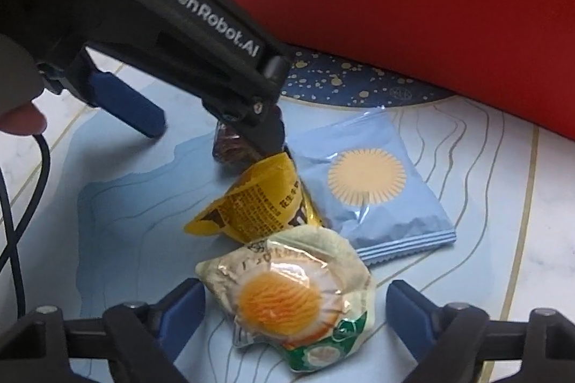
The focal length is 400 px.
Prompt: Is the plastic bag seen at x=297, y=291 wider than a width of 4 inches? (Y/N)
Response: N

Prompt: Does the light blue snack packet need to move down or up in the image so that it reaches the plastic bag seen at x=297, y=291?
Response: down

